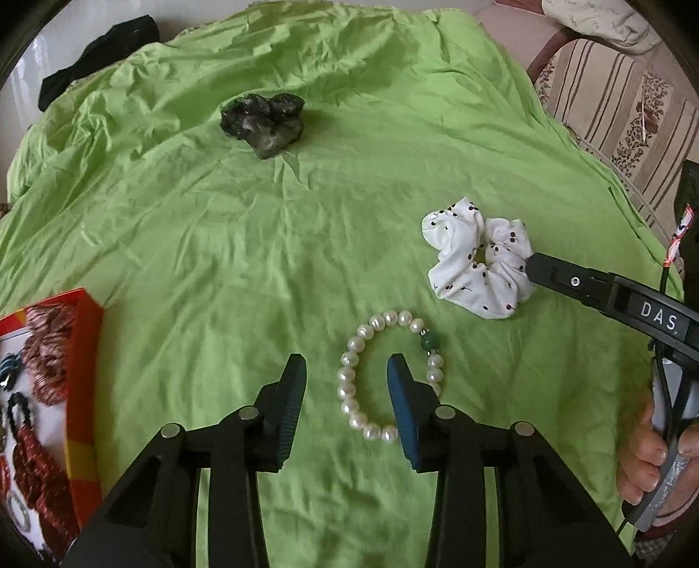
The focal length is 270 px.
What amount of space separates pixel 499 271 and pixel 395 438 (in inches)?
4.85

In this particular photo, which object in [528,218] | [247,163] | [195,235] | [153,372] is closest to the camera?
[153,372]

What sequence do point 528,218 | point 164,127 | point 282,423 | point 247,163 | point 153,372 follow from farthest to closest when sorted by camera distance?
1. point 164,127
2. point 247,163
3. point 528,218
4. point 153,372
5. point 282,423

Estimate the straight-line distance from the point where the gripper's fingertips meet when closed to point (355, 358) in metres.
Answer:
0.017

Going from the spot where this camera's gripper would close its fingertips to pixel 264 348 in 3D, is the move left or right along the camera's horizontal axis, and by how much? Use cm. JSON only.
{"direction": "left", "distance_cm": 4.6}

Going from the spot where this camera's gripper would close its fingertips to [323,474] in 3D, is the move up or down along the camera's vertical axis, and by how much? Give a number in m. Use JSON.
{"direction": "down", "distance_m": 0.057}

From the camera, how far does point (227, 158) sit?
25.1 cm

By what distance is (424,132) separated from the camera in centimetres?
29.8

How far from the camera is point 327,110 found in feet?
0.977

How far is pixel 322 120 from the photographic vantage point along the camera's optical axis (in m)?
0.289

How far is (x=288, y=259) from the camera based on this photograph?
178mm

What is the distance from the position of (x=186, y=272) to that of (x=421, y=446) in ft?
0.598

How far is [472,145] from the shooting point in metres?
0.281

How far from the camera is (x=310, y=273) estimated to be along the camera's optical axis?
0.572 ft

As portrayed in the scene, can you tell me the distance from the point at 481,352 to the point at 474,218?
0.089m

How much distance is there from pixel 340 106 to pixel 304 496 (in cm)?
41.1

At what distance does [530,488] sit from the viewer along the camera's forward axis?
39 millimetres

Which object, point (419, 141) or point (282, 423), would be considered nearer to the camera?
point (282, 423)

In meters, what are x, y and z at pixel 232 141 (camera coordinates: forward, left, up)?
(0.271, 0.141, 0.185)

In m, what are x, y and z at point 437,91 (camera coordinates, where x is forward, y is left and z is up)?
(0.293, -0.131, 0.291)

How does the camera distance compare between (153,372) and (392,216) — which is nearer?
(153,372)

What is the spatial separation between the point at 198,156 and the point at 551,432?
416 mm

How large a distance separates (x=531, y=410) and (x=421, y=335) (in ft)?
0.295

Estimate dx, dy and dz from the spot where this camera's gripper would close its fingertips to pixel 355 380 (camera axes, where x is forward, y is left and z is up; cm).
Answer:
(1.2, -0.5, -1.4)

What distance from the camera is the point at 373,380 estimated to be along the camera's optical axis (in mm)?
143

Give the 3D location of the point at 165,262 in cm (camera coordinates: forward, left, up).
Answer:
(17.3, 14.2, 2.3)

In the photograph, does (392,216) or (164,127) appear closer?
(392,216)
